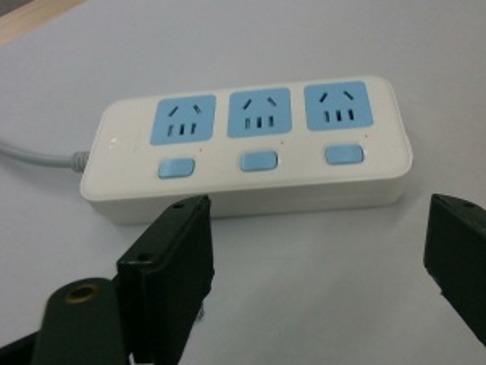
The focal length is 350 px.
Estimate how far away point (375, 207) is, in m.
0.191
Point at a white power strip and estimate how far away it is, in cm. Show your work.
Position in the image: (286, 147)
Opposite edges: (89, 162), (406, 138)
Apparent span = sqrt((406 - 89)^2 + (162 - 138)^2) = 318 px
Physical span: about 16.5 cm
Depth = focal length * physical span / apparent span = 350 * 16.5 / 318 = 18.2 cm
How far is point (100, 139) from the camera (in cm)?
19.2
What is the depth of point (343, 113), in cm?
18.6
